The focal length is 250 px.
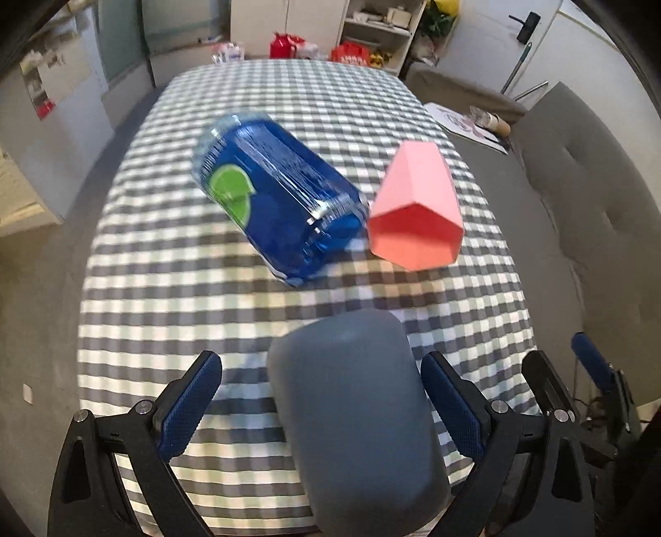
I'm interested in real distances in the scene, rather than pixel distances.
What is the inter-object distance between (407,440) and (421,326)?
96 mm

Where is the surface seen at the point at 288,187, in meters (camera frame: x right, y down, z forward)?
(-0.016, -0.046, 0.115)

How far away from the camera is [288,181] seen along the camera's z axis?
0.380 feet

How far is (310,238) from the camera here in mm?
116

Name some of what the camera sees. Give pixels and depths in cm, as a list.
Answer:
- pink cup (415, 210): 13.6 cm
- grey cup (355, 417): 8.7 cm
- blue cup (281, 206): 11.6 cm

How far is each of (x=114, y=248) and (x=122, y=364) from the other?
93mm

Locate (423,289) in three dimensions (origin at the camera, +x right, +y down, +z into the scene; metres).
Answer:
(0.076, 0.005, 0.178)

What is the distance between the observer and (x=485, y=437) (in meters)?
0.055

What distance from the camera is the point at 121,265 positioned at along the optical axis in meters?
0.150

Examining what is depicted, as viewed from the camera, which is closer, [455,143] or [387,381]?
[387,381]

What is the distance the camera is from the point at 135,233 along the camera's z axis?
16.1 centimetres

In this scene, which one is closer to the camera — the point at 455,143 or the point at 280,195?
the point at 280,195

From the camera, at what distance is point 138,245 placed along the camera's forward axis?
0.518 ft

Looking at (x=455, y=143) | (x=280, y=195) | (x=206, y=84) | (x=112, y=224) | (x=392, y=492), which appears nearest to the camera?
(x=392, y=492)

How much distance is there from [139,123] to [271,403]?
13.70 inches

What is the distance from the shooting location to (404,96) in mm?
304

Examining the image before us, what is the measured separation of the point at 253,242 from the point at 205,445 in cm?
12.5

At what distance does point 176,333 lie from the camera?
0.141 m
